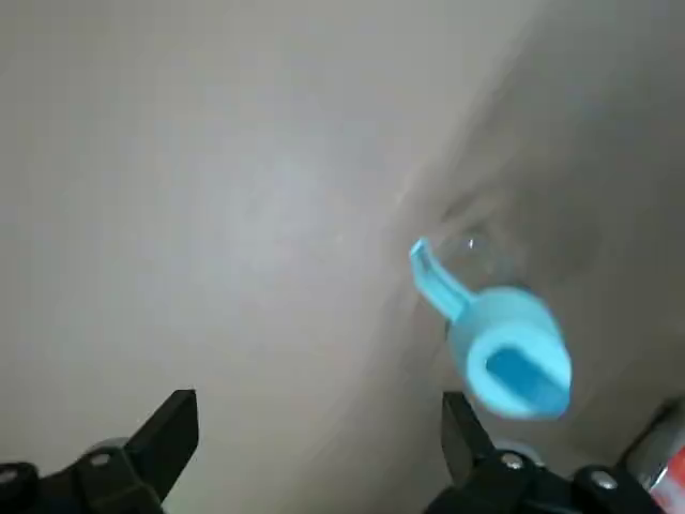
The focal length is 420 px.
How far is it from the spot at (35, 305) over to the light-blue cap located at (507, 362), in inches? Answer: 21 inches
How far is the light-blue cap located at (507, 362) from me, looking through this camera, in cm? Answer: 25 centimeters
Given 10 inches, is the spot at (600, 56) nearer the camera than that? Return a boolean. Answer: False
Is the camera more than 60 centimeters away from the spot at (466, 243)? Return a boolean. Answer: False
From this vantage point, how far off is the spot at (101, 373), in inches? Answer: 20 inches
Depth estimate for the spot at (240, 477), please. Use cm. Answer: 53 centimeters
